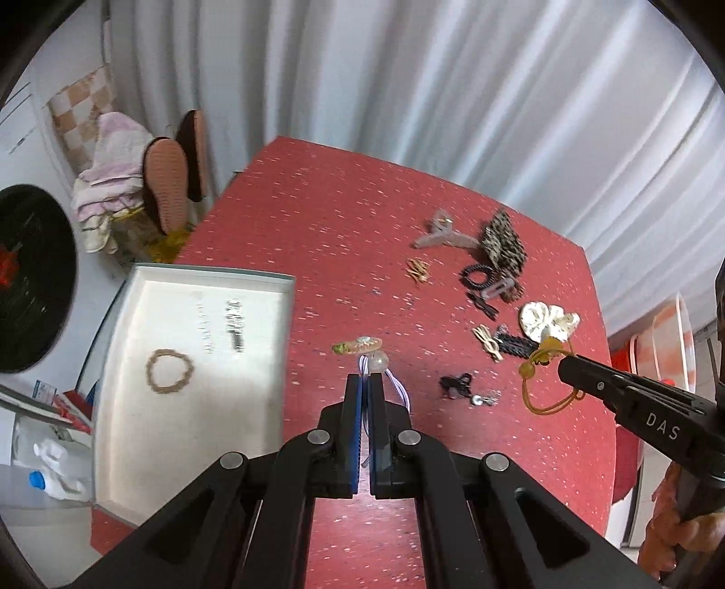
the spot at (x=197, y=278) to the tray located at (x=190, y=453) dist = 196 mm.
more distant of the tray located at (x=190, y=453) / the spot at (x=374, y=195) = The spot at (x=374, y=195).
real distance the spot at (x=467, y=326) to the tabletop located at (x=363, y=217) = 219 mm.
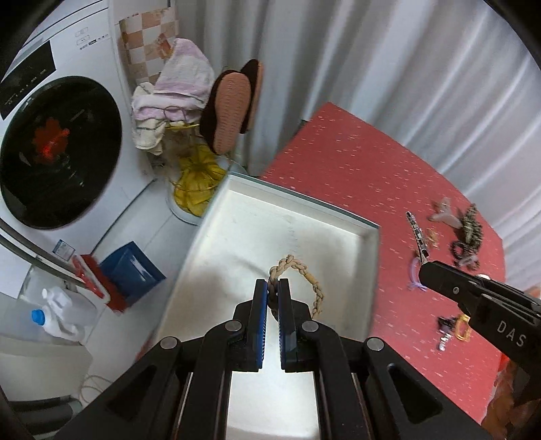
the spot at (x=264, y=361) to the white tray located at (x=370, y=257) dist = 178 mm.
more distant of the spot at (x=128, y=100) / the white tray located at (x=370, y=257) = The spot at (x=128, y=100).
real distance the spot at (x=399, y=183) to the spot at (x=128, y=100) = 834 mm.
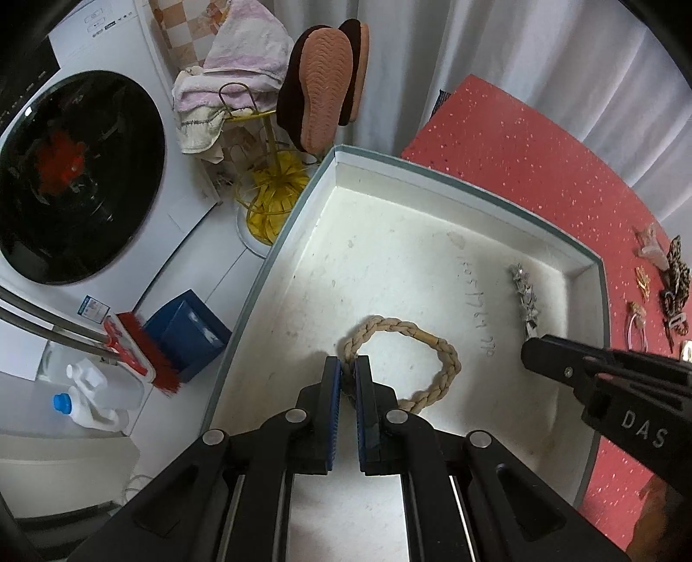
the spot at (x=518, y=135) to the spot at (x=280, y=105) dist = 364 mm.
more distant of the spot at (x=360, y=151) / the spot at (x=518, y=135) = The spot at (x=518, y=135).
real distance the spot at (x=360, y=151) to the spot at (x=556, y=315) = 173 mm.
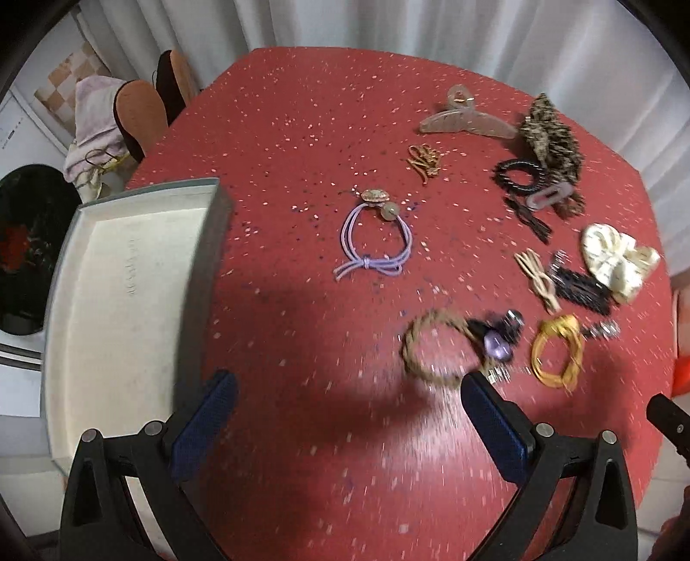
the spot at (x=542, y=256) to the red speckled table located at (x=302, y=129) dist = 249 mm.
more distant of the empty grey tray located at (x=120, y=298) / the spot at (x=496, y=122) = The spot at (x=496, y=122).
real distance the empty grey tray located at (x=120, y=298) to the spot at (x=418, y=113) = 340 mm.
